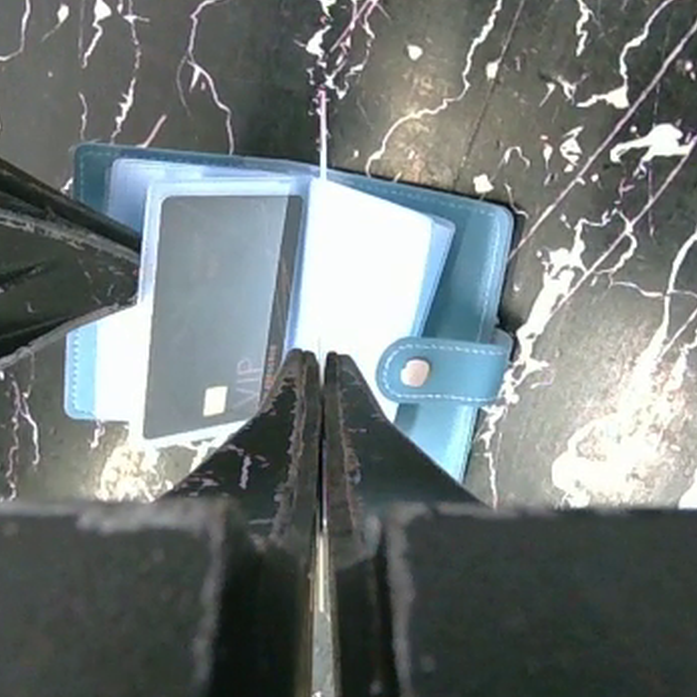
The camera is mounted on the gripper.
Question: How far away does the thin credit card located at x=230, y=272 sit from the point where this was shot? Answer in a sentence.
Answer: The estimated depth of the thin credit card located at x=230, y=272 from the camera is 271 millimeters.

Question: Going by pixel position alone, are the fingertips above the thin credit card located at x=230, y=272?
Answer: No.

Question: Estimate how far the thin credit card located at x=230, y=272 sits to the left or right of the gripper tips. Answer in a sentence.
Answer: The horizontal offset in the image from the tool tip to the thin credit card located at x=230, y=272 is 33 millimeters left.

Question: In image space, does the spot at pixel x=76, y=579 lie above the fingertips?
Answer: No.

